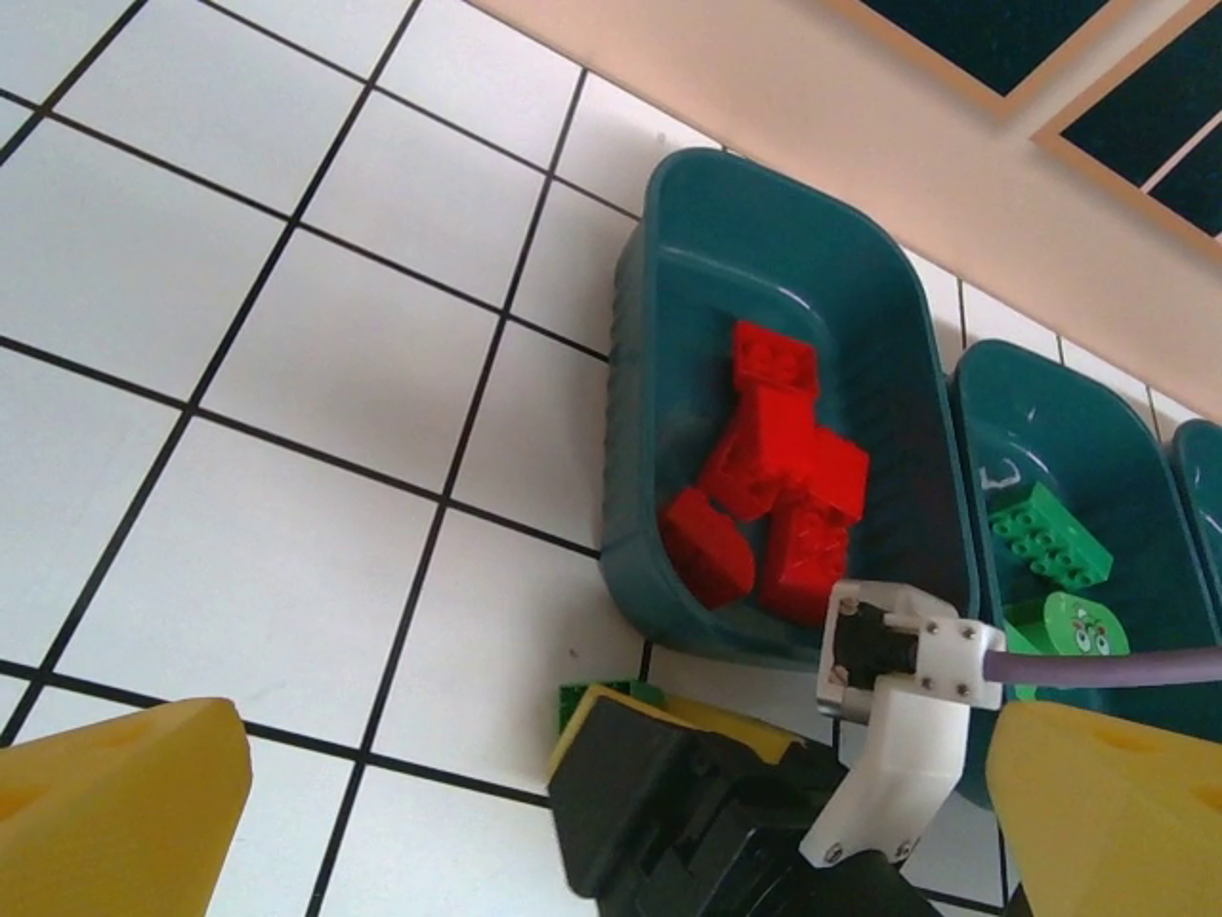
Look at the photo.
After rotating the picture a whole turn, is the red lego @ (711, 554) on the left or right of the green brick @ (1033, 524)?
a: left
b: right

a

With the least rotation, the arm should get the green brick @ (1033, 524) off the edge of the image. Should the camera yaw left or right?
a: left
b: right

a

